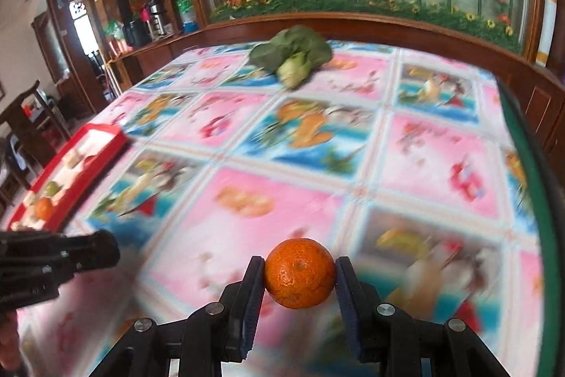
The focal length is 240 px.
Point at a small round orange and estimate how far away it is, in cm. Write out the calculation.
Position in the image: (300, 275)
Edges: (299, 238), (299, 308)
Apparent size = 308 - 238 = 70 px
Real size ≈ 3.4 cm
Depth = focal length · real size / apparent size = 240 · 3.4 / 70 = 11.7 cm
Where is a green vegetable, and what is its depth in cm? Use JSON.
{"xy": [293, 70], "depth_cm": 29.9}
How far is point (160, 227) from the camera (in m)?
0.19
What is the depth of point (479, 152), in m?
0.21
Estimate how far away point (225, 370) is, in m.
0.12
